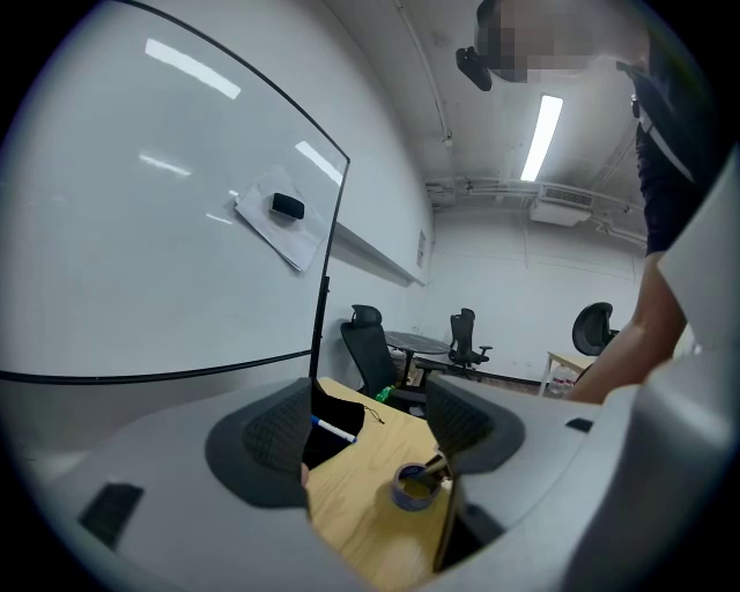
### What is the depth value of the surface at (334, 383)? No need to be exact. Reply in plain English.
Roughly 0.6 m.

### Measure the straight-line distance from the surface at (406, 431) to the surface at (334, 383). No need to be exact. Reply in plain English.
Best guess: 0.3 m.

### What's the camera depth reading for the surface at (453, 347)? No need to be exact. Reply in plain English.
The surface at (453, 347) sits about 2.4 m away.

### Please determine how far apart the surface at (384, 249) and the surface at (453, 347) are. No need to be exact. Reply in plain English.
About 1.9 m, straight-line.

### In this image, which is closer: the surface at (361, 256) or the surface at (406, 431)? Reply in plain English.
That's the surface at (406, 431).

